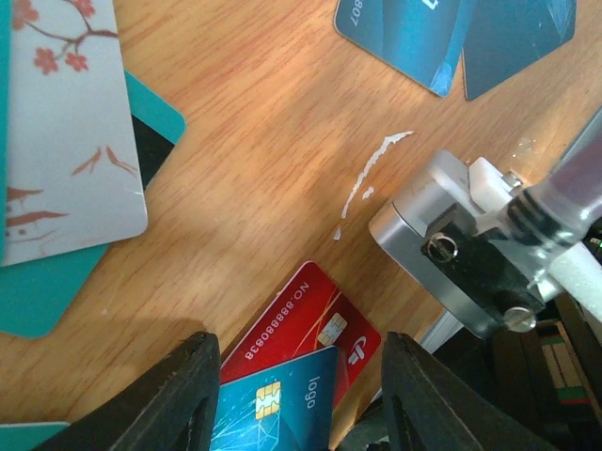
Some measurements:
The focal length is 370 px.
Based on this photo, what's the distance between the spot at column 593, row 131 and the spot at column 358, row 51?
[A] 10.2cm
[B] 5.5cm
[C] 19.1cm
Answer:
C
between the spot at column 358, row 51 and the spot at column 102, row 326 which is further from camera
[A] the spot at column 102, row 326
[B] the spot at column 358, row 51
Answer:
B
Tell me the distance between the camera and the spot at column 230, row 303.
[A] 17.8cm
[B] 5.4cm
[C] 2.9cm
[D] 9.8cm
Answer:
D
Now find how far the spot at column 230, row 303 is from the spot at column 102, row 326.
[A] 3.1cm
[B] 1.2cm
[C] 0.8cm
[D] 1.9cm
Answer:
A
